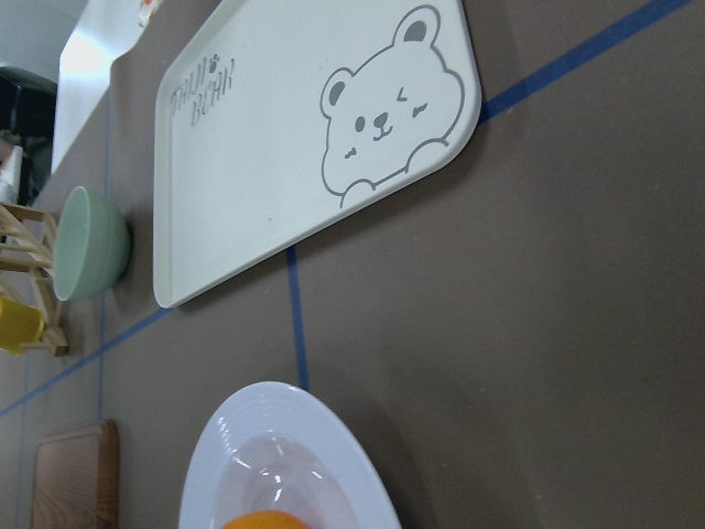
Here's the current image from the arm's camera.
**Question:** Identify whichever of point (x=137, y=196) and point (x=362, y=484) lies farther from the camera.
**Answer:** Point (x=137, y=196).

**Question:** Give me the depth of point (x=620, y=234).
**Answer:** 20.1 centimeters.

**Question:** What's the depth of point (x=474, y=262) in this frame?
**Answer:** 25.7 centimeters.

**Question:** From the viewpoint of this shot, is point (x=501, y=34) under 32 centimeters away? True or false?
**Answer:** True.

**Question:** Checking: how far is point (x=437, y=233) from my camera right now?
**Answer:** 27.7 centimeters.

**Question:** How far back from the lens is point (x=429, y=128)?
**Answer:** 27.6 centimeters.

